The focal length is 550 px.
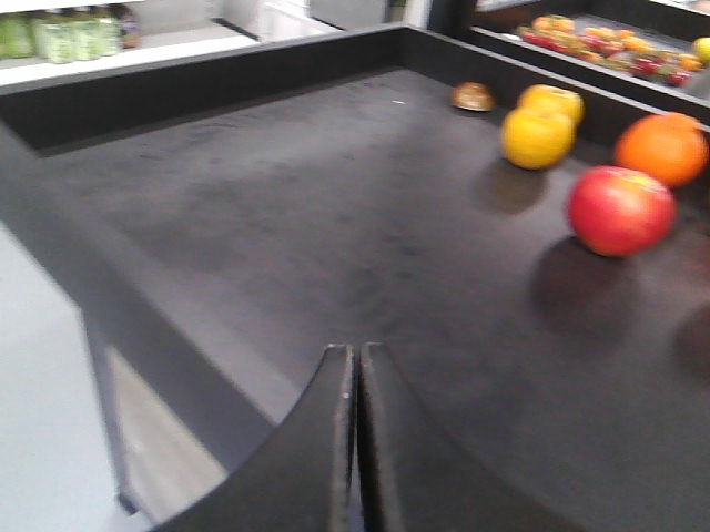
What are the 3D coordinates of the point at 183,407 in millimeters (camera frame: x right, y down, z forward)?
(-117, 110, 383)

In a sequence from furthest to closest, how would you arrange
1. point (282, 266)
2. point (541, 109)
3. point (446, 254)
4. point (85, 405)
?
point (85, 405)
point (541, 109)
point (446, 254)
point (282, 266)

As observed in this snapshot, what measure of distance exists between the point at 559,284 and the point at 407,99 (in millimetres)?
479

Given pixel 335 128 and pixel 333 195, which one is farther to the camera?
pixel 335 128

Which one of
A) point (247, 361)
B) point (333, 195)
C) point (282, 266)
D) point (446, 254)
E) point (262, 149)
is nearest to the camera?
point (247, 361)

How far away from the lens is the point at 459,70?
93.6 cm

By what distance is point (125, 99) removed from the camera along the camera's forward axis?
2.176ft

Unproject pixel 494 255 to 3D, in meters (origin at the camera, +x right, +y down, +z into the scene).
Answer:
(0.149, 0.007, 0.576)

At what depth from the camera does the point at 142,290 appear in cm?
36.5

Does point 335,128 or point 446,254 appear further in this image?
point 335,128

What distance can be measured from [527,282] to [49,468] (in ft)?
3.214

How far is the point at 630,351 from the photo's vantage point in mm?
483

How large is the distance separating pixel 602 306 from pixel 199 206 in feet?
1.370

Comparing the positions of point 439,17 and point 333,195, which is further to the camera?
point 439,17

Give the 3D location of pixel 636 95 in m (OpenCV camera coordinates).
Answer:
(0.439, -0.238, 0.856)

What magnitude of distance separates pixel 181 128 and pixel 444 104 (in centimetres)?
43.0

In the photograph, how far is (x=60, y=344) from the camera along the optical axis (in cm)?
129.0

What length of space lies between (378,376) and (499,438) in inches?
12.96

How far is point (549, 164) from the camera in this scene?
2.456 feet

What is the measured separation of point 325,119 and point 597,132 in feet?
1.326

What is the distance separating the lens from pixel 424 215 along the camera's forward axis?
62.3 centimetres

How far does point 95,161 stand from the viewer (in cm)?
62.6

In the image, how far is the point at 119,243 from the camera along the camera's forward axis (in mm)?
403
